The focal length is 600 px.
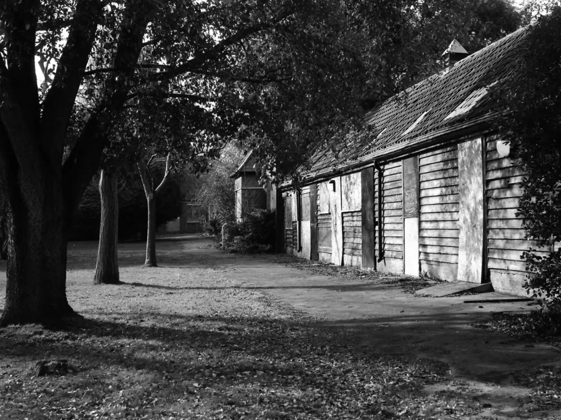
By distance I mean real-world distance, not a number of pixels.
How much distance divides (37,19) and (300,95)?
15.6ft

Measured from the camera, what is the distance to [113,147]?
10606 millimetres

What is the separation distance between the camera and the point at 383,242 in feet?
56.9

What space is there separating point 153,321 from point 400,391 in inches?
211

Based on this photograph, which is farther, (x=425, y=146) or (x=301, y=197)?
(x=301, y=197)

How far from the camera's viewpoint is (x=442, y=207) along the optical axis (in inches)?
545

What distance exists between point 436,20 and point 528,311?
5.68m

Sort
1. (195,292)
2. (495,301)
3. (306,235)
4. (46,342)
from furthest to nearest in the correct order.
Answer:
(306,235), (195,292), (495,301), (46,342)

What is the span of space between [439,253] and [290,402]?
9.56 m

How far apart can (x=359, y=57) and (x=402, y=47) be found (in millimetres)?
834

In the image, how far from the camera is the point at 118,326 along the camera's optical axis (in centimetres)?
940

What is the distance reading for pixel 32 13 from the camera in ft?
26.2

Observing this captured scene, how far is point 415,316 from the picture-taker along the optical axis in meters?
9.87

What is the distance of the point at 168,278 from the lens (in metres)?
17.9

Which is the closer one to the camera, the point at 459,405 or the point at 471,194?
the point at 459,405

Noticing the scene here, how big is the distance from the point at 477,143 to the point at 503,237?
2049mm

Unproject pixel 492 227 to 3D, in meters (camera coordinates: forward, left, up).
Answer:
(11.85, -4.21, -0.34)

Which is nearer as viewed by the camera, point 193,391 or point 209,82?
point 193,391

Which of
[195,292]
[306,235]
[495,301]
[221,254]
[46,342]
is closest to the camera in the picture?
[46,342]

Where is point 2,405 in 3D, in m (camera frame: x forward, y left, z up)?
(5.42, 2.52, -1.78)

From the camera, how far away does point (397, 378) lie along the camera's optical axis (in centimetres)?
612

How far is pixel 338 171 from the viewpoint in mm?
18278

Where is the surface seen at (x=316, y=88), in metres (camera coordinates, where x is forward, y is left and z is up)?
(11.06, -0.67, 2.25)
